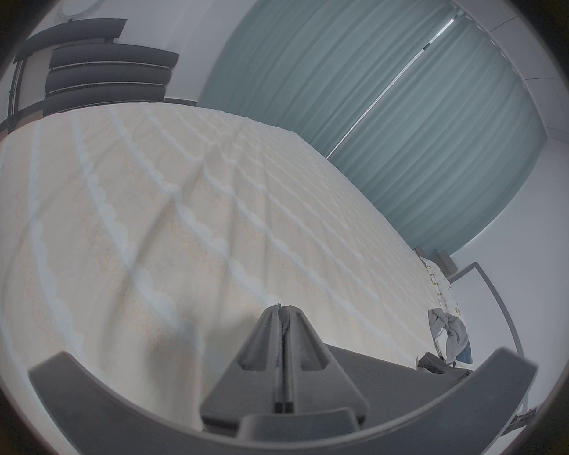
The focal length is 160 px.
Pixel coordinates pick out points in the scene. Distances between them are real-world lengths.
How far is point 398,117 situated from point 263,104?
1217mm

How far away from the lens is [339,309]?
20.4 cm

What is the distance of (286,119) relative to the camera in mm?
1283

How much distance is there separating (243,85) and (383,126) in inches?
55.22

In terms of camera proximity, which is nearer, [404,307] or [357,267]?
[357,267]

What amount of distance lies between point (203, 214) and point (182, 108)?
396 millimetres

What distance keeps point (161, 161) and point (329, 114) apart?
55.42 inches

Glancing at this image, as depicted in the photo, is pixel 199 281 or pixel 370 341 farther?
pixel 370 341

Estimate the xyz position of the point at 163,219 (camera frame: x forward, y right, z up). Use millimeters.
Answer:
(135, -122, 8)

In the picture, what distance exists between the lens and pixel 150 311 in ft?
0.28

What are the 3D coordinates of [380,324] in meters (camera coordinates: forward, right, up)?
(0.235, 0.176, -0.177)

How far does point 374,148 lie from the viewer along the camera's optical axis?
1142 mm

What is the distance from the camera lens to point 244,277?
0.509 ft

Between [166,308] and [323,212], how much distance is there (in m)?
0.35

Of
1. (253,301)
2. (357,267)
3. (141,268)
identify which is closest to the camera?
(141,268)

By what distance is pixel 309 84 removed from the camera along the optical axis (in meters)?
1.07

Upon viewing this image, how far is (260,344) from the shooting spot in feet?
0.20

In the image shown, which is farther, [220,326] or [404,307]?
[404,307]

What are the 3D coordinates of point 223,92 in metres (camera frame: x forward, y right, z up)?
(1.374, -0.675, 1.523)

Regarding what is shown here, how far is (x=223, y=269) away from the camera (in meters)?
0.15

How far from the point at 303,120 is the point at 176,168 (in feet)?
4.59

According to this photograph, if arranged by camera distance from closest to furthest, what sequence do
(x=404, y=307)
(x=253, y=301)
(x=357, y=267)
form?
(x=253, y=301)
(x=357, y=267)
(x=404, y=307)

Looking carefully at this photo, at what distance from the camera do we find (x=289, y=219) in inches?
10.72
